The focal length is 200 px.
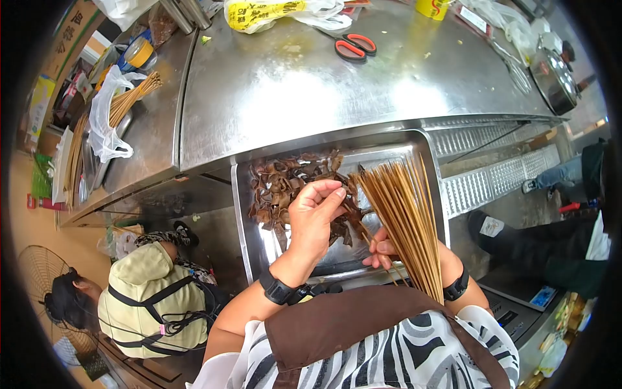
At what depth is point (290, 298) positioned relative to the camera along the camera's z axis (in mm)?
264

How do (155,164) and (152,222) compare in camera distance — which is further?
(152,222)

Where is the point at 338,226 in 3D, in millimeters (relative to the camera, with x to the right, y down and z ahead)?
(46, 71, 358)

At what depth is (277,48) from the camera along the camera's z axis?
0.322 meters

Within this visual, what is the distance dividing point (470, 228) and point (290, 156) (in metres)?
1.268

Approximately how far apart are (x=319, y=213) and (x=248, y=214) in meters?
0.157

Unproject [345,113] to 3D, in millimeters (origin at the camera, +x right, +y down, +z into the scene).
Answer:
(51, -116, 292)

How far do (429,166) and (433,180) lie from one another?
0.092 feet

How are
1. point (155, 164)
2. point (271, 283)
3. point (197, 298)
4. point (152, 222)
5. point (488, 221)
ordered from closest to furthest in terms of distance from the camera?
point (271, 283) < point (155, 164) < point (197, 298) < point (488, 221) < point (152, 222)

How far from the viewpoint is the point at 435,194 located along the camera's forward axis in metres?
0.330

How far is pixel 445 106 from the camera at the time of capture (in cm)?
27.3

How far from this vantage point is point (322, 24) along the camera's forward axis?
1.026 ft

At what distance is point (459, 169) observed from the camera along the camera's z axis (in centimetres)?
104.2

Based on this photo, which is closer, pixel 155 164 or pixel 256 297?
pixel 256 297

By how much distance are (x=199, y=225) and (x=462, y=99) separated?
4.419 ft

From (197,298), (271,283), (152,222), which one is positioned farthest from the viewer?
(152,222)

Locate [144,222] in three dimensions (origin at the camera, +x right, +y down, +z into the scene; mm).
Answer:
(-1189, 241, 1019)

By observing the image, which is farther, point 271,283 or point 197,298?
point 197,298

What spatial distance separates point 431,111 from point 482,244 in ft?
4.025

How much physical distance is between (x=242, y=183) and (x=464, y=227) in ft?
4.252

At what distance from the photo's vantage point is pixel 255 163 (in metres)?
0.391

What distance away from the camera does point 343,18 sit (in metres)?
0.308

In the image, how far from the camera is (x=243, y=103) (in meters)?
0.310
